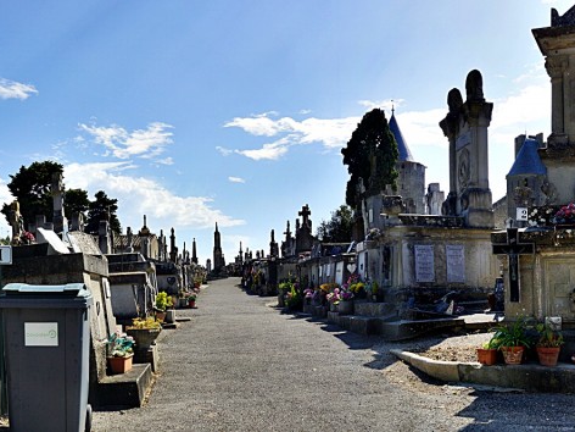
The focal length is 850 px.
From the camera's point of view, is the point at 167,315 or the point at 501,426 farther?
the point at 167,315

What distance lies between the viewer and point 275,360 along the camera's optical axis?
1227 cm

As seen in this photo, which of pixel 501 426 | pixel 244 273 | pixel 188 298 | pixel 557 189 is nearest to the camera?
pixel 501 426

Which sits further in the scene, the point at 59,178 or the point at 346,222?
the point at 346,222

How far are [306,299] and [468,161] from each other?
25.7 feet

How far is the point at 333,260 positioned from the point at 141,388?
63.2 feet

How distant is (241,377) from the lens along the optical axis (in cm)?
1048

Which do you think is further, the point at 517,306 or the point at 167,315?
the point at 167,315

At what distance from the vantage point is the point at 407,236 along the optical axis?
18.8 m

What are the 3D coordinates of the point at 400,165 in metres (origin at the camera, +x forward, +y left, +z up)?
(73.11, -9.76, 4.38)

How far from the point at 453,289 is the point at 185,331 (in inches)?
235

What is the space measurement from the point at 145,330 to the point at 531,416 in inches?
203

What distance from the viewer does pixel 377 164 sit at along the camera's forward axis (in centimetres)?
5246

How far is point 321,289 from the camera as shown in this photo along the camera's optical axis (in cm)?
2425

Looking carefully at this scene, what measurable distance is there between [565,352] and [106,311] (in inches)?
216

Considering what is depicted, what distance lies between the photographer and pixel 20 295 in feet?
21.3

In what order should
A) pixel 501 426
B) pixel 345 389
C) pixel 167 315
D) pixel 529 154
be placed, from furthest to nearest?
1. pixel 529 154
2. pixel 167 315
3. pixel 345 389
4. pixel 501 426

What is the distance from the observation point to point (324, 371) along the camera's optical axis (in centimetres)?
1091

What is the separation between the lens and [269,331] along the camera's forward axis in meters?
18.0

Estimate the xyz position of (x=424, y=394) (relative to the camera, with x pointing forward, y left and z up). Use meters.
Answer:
(8.97, -1.46, -1.90)

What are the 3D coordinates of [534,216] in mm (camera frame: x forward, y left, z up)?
(10727, -3182, -8)

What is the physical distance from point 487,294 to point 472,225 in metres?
1.67

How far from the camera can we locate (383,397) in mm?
8772
